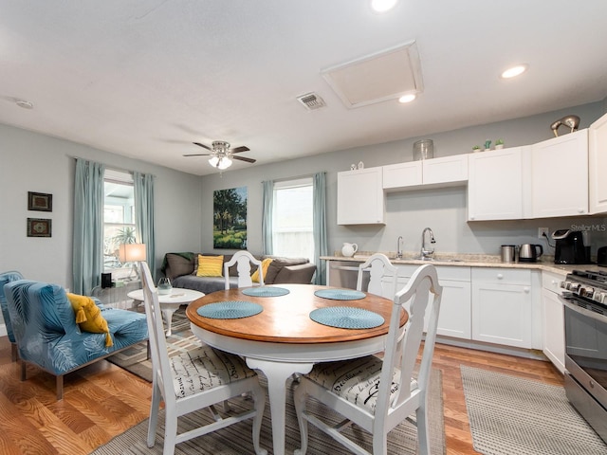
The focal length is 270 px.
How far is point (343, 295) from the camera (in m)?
1.99
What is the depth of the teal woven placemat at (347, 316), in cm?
141.5
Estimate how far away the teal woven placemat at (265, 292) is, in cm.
209.0
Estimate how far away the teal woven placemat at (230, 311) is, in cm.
156.2
